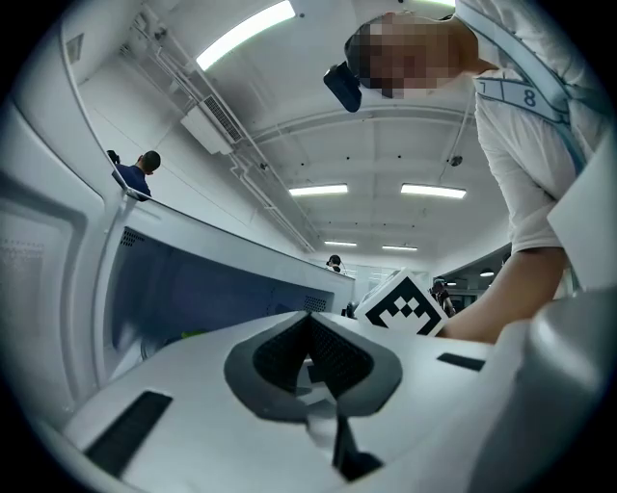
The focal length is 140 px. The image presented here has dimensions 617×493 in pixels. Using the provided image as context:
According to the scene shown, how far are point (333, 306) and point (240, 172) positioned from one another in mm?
3310

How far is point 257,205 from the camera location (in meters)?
3.77

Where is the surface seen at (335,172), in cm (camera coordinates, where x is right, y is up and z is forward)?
(62.0, 172.2, 323.1)

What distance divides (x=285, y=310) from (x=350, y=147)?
3131mm

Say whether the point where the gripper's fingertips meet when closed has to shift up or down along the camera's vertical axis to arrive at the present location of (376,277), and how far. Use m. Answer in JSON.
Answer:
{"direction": "down", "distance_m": 1.250}

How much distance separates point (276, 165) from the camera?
10.877ft

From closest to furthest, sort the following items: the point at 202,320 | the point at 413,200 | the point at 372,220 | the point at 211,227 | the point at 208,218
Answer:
the point at 211,227
the point at 202,320
the point at 208,218
the point at 413,200
the point at 372,220

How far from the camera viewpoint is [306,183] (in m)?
3.82

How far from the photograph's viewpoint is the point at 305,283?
0.20 metres

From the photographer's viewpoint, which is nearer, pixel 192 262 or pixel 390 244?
pixel 192 262

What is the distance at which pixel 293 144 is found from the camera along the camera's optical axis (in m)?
2.67

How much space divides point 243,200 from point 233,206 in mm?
339

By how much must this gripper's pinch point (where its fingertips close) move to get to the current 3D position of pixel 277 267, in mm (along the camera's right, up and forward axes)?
(-48, 25, 69)

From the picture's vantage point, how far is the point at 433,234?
15.071 ft

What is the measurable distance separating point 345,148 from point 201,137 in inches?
105.30

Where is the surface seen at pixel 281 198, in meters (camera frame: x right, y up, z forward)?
(-0.845, 1.398, 4.250)

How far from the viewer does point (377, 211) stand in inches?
169.55

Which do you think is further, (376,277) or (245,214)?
(376,277)

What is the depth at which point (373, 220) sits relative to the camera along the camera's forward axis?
4.87 meters

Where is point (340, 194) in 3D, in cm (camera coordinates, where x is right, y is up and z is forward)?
(91.1, 143.3, 399.2)

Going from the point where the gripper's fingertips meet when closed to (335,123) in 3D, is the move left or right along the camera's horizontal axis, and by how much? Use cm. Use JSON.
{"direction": "right", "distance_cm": 42.5}

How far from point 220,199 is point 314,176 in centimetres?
230.9

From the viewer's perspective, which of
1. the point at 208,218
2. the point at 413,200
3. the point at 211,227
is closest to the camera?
the point at 211,227

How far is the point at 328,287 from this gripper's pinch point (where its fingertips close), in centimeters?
11.8

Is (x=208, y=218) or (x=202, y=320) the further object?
(x=208, y=218)

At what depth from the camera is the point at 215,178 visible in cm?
250.8

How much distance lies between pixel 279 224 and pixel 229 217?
1.94 metres
